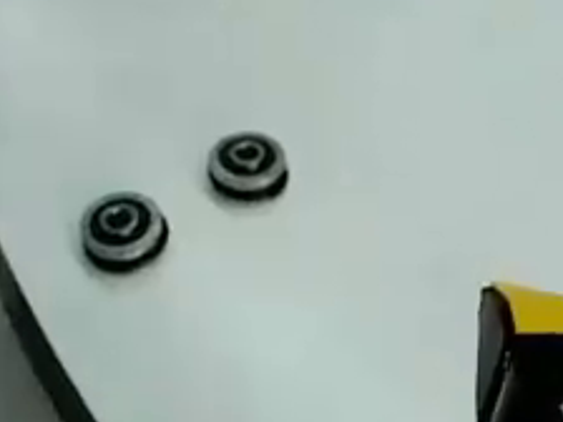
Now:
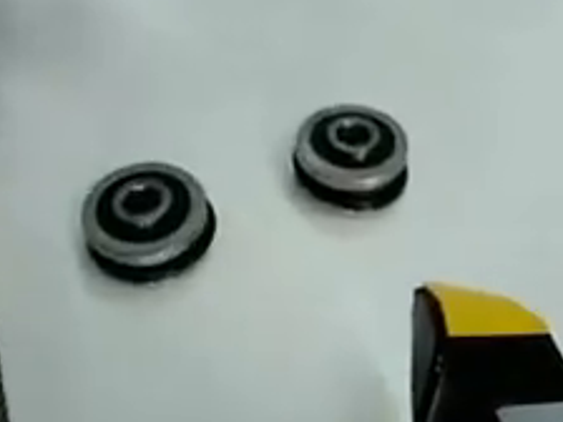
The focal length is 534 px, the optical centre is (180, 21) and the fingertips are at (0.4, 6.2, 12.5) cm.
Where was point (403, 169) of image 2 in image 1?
[284, 170]
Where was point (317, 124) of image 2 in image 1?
[222, 149]
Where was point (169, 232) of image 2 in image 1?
[140, 236]
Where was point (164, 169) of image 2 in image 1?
[130, 196]
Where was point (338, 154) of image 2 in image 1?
[238, 167]
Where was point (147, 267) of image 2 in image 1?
[129, 260]
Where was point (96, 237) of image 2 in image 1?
[92, 244]
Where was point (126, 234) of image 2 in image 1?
[112, 240]
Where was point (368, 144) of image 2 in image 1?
[257, 158]
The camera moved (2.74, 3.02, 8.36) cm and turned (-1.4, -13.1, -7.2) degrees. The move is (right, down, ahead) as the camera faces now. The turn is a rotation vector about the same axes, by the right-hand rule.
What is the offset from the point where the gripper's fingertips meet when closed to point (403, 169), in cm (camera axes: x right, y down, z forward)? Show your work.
Match in image 1: (284, 170)
Lens distortion: too large to triangulate
Estimated depth ≈ 16.3 cm
Right of the camera ≈ 7.5 cm
Down from the camera ≈ 5.0 cm
Offset = (right, down, depth) - fingertips = (7.5, 5.0, 16.3) - (0.4, 6.2, 12.5) = (7.1, -1.2, 3.8) cm
Is that point where the fingertips would close? no
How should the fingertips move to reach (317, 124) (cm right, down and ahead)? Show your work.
Match in image 1: (222, 149)
Lens distortion: small
Corrected for the turn = (222, 149) rotated by (1.4, 13.1, 7.2) degrees = (332, 153)
Disparity in y = 153 - 124 = 29 px
Pixels from centre = 153 - 21 = 132 px
Depth = (focal length * move down - pixels from centre * move ahead) / disparity = (534 * 3.02 - 132 * 8.36) / 29 = (1612.68 - 1103.52) / 29 = 509.16 / 29 = 17.6 cm
Right of the camera ≈ 4.7 cm
Down from the camera ≈ 3.5 cm
Offset = (right, down, depth) - fingertips = (4.7, 3.5, 17.6) - (0.4, 6.2, 12.5) = (4.3, -2.7, 5.1) cm
Is that point where the fingertips would close? no
